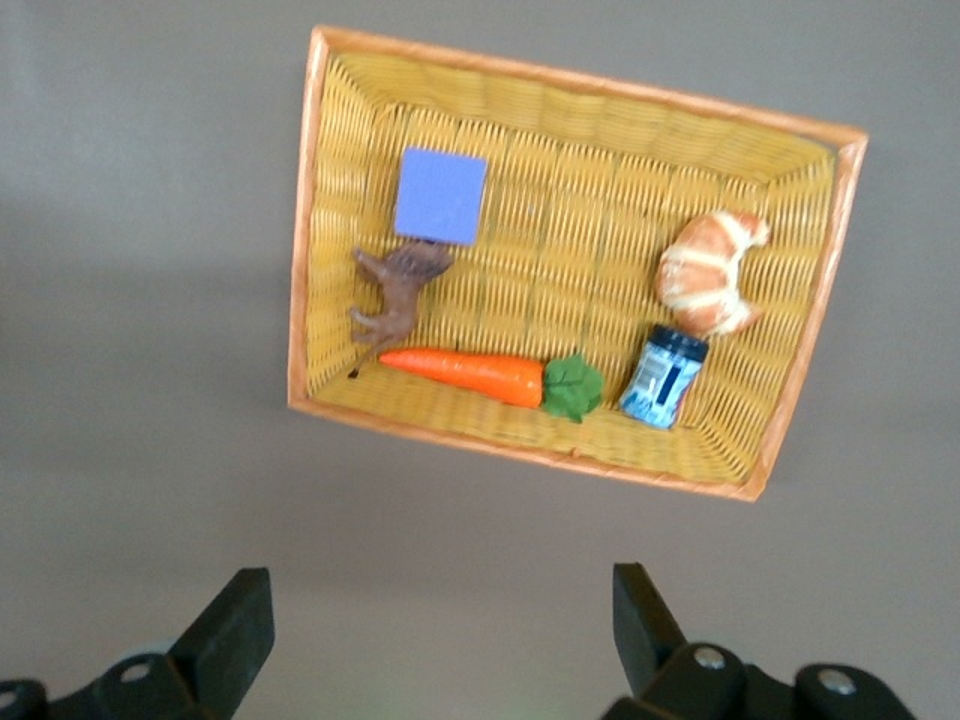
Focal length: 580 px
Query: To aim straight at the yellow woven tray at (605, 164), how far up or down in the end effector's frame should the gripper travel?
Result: Up: 18.2cm.
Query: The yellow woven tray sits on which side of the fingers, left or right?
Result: Right.
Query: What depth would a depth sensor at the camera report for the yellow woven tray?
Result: 46.2cm.
